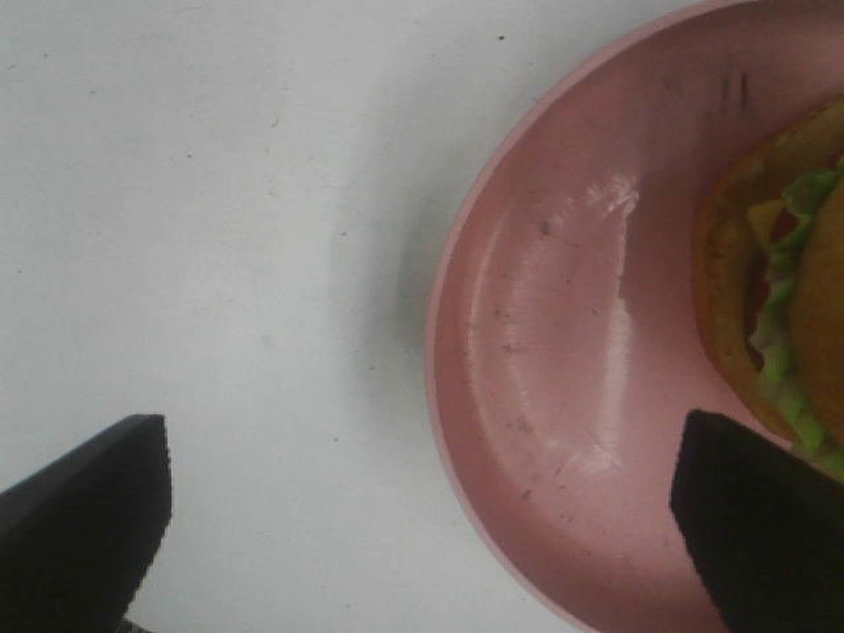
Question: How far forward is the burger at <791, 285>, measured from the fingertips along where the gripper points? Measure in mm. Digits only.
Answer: 48

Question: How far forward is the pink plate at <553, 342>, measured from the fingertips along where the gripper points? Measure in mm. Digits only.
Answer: 106

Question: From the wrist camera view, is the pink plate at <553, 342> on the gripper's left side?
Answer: No

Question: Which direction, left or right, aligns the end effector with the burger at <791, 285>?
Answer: right

